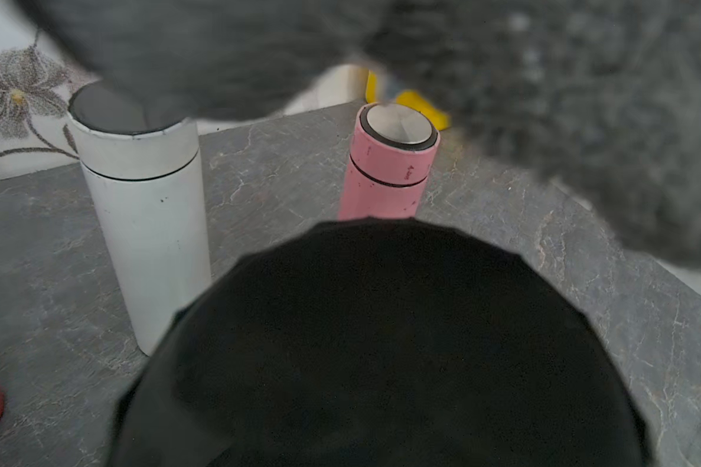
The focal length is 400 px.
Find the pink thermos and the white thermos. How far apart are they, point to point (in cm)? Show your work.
Pink thermos: pixel (387, 174), depth ≈ 26.5 cm
White thermos: pixel (147, 223), depth ≈ 24.1 cm
Difference in the image plane ≈ 14.9 cm
Depth difference = 26.5 − 24.1 = 2.4 cm
Total distance = √(difference in the image plane² + depth difference²) = √(14.9² + 2.4²) = 15.1 cm
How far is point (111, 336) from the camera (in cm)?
34.7
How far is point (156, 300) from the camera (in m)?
0.289
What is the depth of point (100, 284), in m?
0.378
